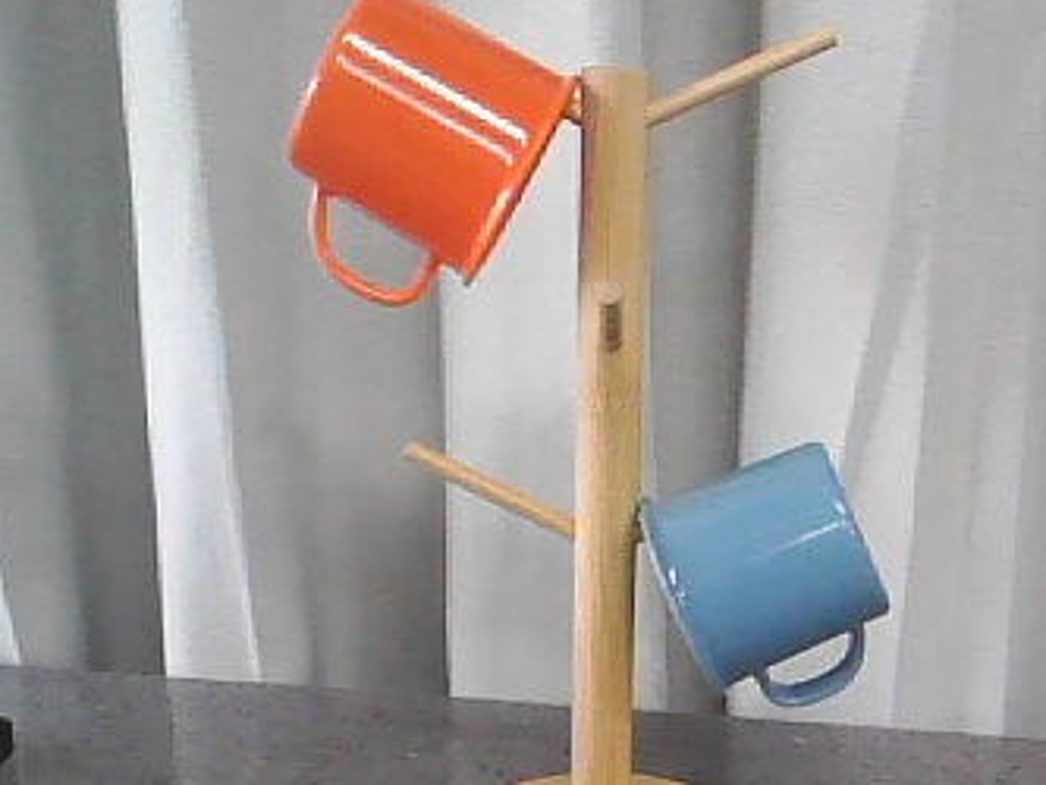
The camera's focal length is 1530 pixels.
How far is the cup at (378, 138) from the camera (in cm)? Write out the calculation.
Physical size ≈ 7.0 cm
Opposite edges: (302, 98), (510, 209)
Size in the image = √((510 - 302)² + (209 - 98)²) = 236 px
Distance = focal length × physical size / size in the image = 1530 × 7.0 / 236 = 45.4 cm
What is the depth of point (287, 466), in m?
0.704
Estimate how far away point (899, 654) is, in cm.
68.0
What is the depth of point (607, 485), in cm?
50.8
